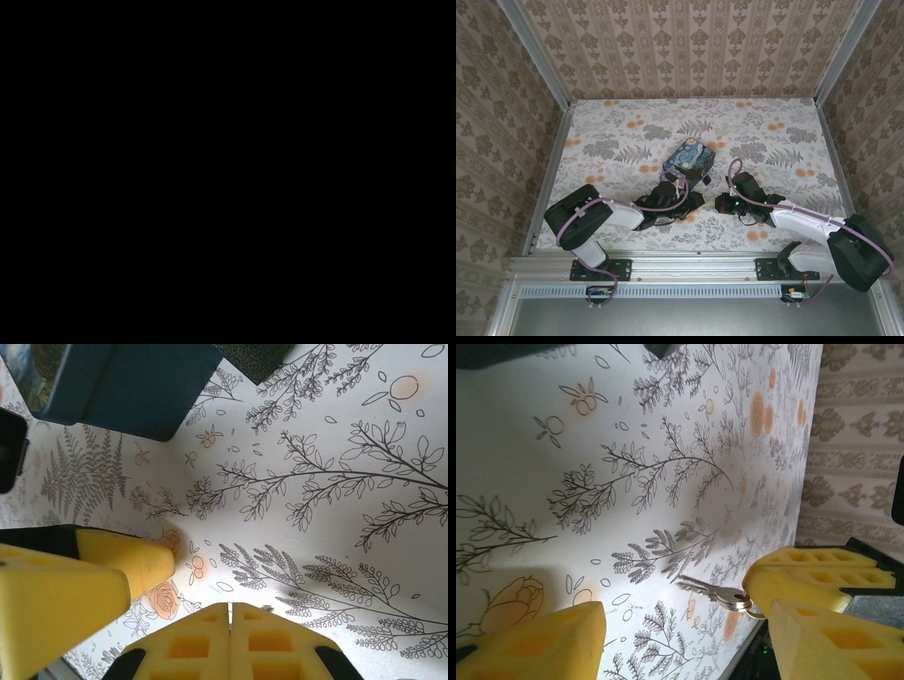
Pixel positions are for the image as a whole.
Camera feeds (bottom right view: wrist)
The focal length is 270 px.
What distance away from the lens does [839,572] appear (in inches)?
4.87

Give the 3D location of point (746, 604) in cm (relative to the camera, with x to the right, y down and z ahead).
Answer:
(3.0, 4.3, 12.8)

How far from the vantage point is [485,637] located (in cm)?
6.8

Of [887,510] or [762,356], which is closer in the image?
[762,356]

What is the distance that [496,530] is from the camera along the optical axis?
0.07 meters

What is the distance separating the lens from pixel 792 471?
435 mm

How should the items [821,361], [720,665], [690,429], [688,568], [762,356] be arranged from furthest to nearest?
1. [821,361]
2. [720,665]
3. [762,356]
4. [688,568]
5. [690,429]

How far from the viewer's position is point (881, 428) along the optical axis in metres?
0.53

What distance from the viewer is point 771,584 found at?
121mm

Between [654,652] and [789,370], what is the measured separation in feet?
1.11

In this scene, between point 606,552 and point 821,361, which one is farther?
point 821,361

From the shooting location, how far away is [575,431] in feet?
0.30

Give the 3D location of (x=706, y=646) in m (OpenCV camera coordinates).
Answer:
(0.020, 0.112, 0.226)

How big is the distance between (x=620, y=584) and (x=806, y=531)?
579mm

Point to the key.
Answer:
[715, 592]

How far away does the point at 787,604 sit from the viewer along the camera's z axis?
8.4 centimetres

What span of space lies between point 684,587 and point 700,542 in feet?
0.11

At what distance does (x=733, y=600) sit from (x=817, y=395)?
59.5 centimetres
